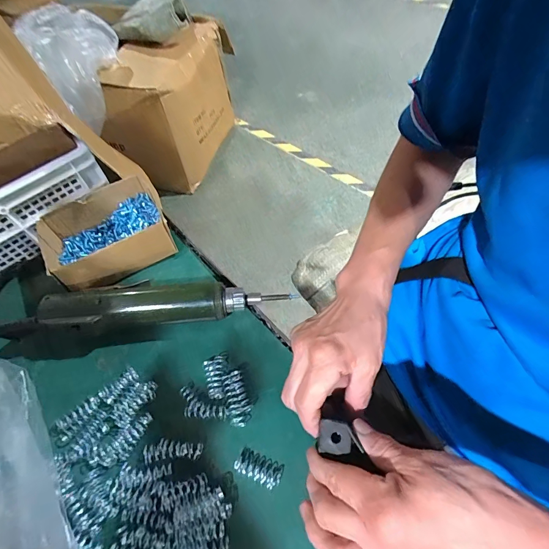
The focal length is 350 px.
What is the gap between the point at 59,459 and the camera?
308 millimetres

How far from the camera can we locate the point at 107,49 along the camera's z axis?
3.038 feet

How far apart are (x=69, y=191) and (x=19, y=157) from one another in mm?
115

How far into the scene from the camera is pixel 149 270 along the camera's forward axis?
0.409 meters

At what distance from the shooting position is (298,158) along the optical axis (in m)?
1.447

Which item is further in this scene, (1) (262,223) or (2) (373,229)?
(1) (262,223)

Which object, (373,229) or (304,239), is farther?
(304,239)

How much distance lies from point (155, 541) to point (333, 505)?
146 mm

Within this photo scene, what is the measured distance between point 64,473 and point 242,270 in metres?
0.925

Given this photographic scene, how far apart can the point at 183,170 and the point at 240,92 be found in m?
0.417

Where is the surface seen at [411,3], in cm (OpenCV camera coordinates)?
(64.5, -127.5, 165.6)

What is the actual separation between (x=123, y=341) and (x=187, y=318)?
0.233 feet

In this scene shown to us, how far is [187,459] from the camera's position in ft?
0.999

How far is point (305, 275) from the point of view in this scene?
585mm

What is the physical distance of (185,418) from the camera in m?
0.324

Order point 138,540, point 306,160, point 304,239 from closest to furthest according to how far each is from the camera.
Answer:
point 138,540 → point 304,239 → point 306,160

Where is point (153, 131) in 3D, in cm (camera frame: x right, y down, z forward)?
(-38.1, -45.1, 111.9)

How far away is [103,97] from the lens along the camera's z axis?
961mm

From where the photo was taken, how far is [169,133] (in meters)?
1.158

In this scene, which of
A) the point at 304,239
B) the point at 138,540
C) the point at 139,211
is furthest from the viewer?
the point at 304,239

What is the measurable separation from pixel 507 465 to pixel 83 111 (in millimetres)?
1132

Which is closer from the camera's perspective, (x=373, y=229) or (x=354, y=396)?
(x=354, y=396)

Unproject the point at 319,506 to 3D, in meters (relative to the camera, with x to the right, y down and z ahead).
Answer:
(0.031, 0.158, 0.241)
